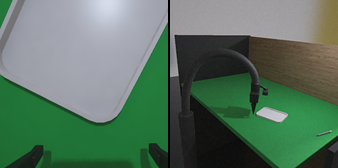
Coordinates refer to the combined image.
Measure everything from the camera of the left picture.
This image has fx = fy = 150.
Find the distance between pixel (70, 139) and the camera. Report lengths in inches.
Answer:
6 in
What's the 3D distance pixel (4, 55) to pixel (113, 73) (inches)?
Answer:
4 in
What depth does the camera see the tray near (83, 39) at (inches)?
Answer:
6 in
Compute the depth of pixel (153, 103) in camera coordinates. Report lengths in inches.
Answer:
6 in
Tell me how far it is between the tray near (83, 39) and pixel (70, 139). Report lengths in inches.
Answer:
4 in
